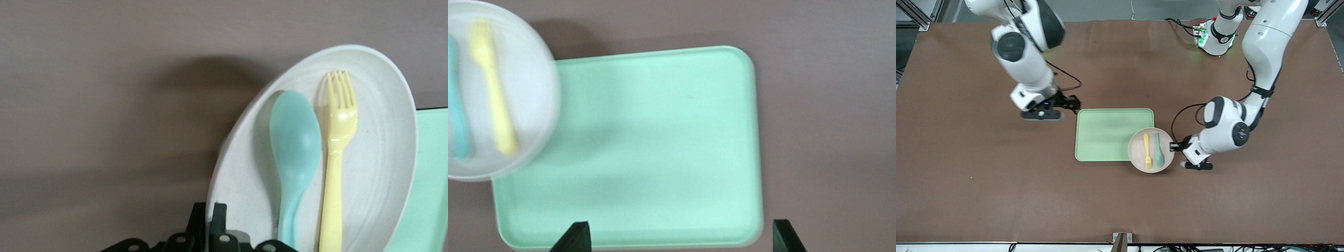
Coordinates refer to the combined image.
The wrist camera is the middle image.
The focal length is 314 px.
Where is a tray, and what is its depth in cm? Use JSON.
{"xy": [652, 152], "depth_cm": 42.4}
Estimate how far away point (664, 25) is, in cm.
40.6
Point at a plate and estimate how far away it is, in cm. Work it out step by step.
Position in the image: (519, 91)
Opposite edges: (501, 7), (501, 173)
Size in pixels = 173 - 7 = 166 px
True size ≈ 20.0 cm
Distance from the camera = focal length × true size / size in pixels = 314 × 20.0 / 166 = 37.8 cm
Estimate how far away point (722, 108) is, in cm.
40.8
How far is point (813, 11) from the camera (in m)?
0.383
